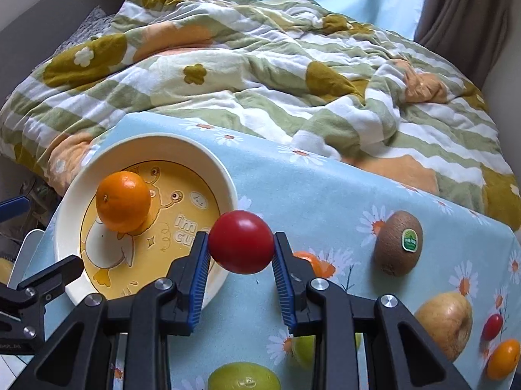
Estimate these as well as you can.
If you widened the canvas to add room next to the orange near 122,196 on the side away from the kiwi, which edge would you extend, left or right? left
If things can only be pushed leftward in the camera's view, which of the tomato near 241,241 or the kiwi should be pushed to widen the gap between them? the tomato
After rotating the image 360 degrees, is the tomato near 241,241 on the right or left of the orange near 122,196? right
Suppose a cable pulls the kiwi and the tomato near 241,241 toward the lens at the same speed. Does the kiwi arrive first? no
